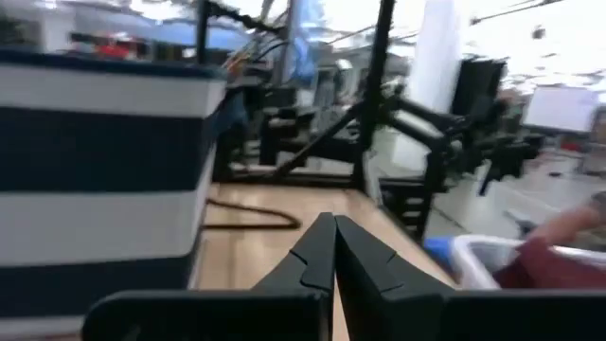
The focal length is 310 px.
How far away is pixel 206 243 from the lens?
41.2 centimetres

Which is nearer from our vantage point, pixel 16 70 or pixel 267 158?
pixel 16 70

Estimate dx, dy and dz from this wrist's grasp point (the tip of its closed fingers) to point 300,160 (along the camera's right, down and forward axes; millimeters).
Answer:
(-23, -52, 660)

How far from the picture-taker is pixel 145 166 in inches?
9.66

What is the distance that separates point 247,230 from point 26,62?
0.319 metres

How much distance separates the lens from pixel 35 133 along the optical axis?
21.4 centimetres

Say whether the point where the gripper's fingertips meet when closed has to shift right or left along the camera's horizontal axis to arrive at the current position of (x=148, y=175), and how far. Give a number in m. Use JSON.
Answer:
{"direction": "left", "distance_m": 0.139}

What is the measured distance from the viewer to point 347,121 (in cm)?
79.4

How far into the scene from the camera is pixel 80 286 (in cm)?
27.1

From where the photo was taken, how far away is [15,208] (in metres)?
0.233

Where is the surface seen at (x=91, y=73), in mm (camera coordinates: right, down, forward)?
(-147, -69, 209)

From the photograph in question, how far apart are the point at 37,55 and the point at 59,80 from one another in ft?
0.056

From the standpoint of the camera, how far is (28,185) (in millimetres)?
228

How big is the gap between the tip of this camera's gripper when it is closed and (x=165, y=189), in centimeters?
19.6

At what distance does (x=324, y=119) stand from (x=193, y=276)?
54.3 cm

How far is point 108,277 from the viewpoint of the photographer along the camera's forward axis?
0.276 meters

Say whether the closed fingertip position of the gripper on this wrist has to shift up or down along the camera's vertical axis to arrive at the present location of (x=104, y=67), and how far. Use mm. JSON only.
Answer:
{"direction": "up", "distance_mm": 92}

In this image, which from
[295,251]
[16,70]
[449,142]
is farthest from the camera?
[449,142]

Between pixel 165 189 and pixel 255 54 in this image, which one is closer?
pixel 165 189

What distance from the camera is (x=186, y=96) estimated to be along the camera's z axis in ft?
0.768

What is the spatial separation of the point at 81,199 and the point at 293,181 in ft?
1.464

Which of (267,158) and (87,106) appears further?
(267,158)

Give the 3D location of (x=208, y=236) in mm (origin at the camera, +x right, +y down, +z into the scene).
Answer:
(-136, 88, 430)

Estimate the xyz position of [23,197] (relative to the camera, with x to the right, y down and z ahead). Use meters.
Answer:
(-0.215, 0.018, 0.231)

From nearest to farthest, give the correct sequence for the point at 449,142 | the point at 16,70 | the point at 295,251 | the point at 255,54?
the point at 295,251
the point at 16,70
the point at 255,54
the point at 449,142

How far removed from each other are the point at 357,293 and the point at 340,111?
2.479 feet

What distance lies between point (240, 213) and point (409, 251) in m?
0.267
